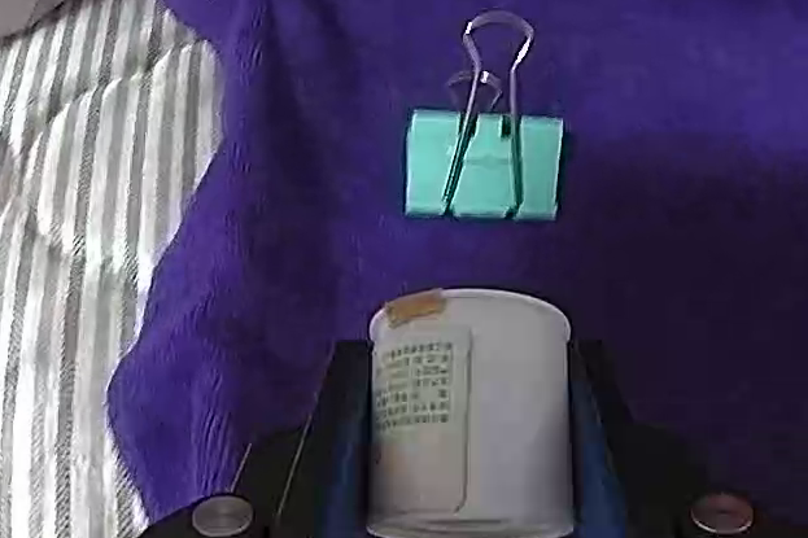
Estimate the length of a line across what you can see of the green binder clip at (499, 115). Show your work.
True span ≈ 3.7 cm
Edge pixels: (414, 112), (551, 117)
Span in pixels = sqrt((551 - 414)^2 + (117 - 112)^2) = 137 px
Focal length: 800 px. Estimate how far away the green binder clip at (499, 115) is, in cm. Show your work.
Depth = focal length * true span / span in pixels = 800 * 3.7 / 137 = 21.6 cm
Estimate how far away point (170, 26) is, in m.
0.253
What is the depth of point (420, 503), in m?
0.092
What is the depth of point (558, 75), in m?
0.252
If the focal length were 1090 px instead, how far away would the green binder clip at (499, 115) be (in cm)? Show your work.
Depth = focal length * true span / span in pixels = 1090 * 3.7 / 137 = 29.4 cm
